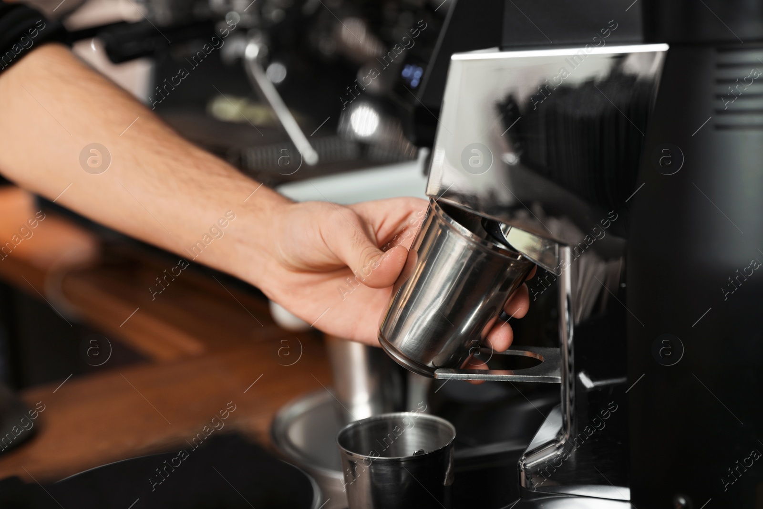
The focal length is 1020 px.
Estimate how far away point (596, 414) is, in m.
0.556
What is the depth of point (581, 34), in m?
0.527
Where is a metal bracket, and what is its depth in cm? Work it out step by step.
Position in the image: (515, 375)
Edges: (434, 375), (561, 363)
Size in pixels = √((561 - 434)² + (375 - 363)²) = 128 px
True size ≈ 7.0 cm
Distance = focal length × true size / size in pixels = 1020 × 7.0 / 128 = 55.8 cm
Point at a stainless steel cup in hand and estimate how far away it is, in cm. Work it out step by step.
Position in the image: (448, 291)
Edges: (410, 369), (480, 218)
Size in pixels = √((480 - 410)² + (369 - 218)²) = 166 px
True size ≈ 9.0 cm
Distance = focal length × true size / size in pixels = 1020 × 9.0 / 166 = 55.3 cm
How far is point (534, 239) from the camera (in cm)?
53.2
